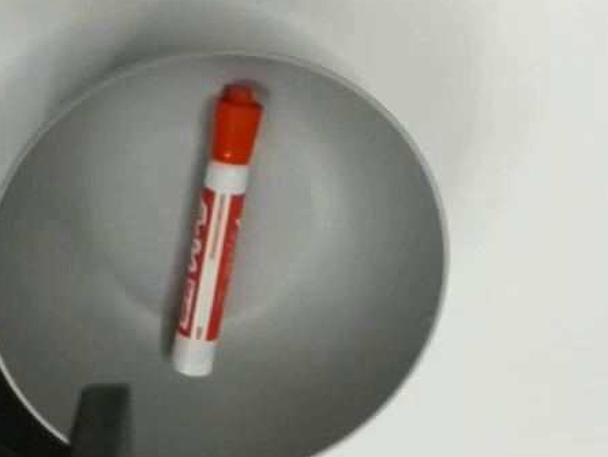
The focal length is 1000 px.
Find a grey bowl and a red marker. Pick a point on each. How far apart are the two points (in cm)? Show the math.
Grey bowl: pixel (338, 270), depth ≈ 42.0 cm
Red marker: pixel (235, 111), depth ≈ 37.7 cm
Difference across the image ≈ 7.4 cm
Depth difference = 42.0 - 37.7 = 4.3 cm
Total distance = √(difference across the image² + depth difference²) = √(7.4² + 4.3²) = 8.6 cm
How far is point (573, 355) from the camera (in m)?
0.476
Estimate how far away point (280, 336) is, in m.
0.432
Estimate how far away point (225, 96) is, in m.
0.381
